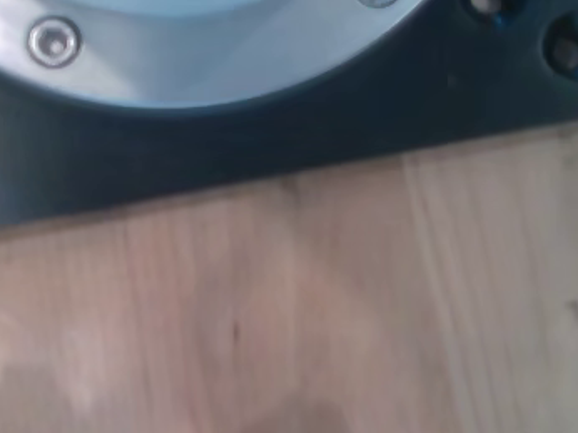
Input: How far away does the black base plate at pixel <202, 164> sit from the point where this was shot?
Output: 17.6 cm.
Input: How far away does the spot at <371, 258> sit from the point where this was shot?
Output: 18.2 cm.
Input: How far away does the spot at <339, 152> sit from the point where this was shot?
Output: 17.9 cm.
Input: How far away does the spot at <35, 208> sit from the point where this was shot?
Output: 17.4 cm.
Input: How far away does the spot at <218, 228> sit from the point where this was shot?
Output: 18.0 cm.
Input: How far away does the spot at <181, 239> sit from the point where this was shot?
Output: 17.9 cm.
